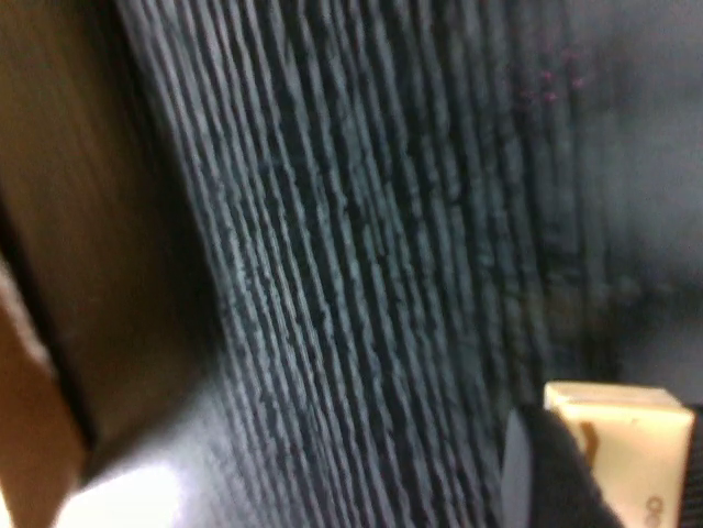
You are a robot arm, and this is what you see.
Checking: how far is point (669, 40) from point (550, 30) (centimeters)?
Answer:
2.0
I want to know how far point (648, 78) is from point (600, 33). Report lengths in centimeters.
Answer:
1.2
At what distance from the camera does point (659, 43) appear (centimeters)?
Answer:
11.5
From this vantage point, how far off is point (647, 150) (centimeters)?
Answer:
12.0
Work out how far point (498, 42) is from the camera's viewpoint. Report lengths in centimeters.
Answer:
11.8
